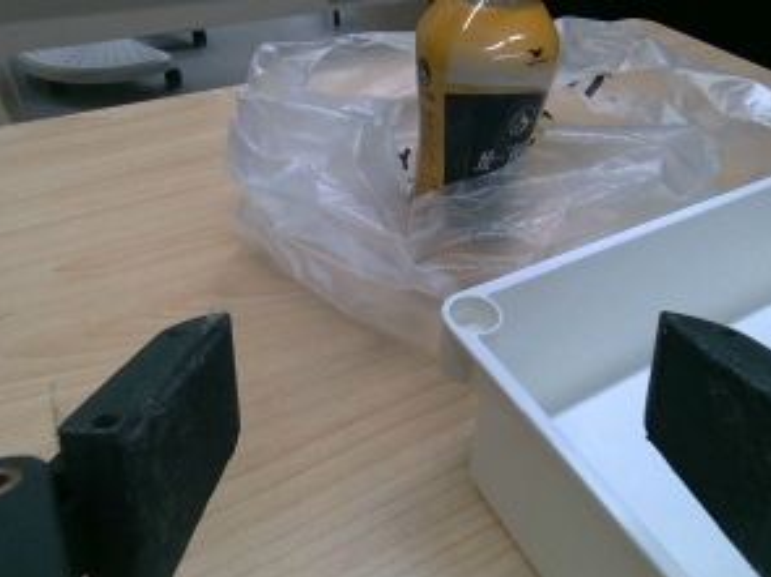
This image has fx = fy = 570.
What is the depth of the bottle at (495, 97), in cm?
22.8
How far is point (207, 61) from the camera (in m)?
1.922
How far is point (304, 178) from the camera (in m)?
0.222
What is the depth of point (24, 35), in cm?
117.0
